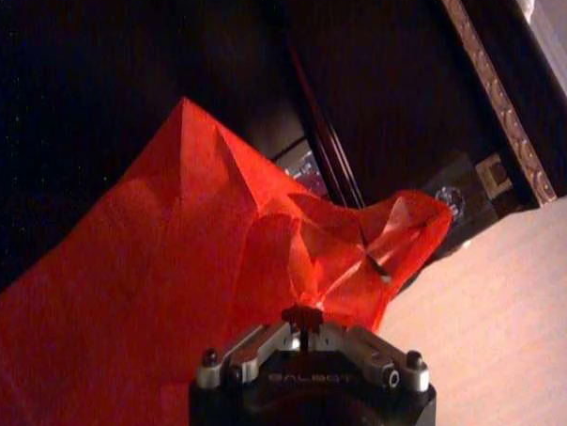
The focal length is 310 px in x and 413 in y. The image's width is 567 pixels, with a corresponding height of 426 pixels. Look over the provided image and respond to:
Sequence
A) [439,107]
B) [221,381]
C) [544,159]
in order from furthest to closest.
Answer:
[439,107] → [544,159] → [221,381]

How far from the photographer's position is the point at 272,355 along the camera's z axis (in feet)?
0.49

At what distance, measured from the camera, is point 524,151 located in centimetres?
26.3

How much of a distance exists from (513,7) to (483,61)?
39mm

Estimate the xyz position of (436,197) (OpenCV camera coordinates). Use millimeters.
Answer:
(139, -11, 274)

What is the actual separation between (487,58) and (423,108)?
0.06 m

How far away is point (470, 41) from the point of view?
0.28 metres

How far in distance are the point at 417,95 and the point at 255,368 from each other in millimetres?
280

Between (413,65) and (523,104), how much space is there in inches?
4.10

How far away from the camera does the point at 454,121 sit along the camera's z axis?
0.29 meters

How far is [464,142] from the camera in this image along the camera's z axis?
0.29 metres

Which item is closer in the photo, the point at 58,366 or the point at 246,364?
the point at 246,364

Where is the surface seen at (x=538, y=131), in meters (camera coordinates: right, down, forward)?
(0.223, -0.054, 0.263)

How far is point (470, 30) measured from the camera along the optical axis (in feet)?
0.92

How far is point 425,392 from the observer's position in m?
0.12

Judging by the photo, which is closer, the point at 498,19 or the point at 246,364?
the point at 246,364

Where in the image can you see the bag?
[169,286]

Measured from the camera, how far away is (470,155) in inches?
11.22
